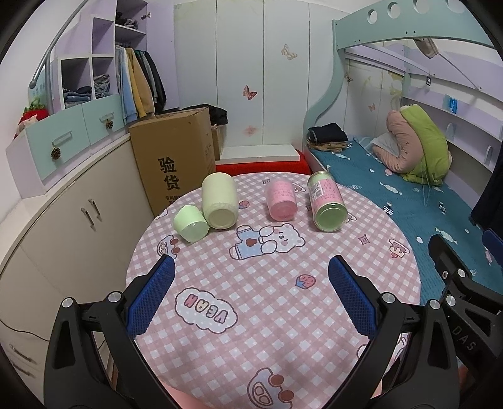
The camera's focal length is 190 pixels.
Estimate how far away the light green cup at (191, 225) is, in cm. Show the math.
Actual size ≈ 6.7 cm
Edges: (180, 209), (200, 239)
Size in pixels = √((200 − 180)² + (239 − 209)²) = 36 px
Distance = focal length × actual size / size in pixels = 190 × 6.7 / 36 = 35.4 cm
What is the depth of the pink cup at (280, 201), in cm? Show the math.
Actual size ≈ 9.0 cm
Edges: (277, 178), (284, 221)
Size in pixels = √((284 − 277)² + (221 − 178)²) = 44 px
Distance = focal length × actual size / size in pixels = 190 × 9.0 / 44 = 38.9 cm
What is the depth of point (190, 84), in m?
1.368
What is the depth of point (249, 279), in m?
0.284
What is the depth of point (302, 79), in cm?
138.6
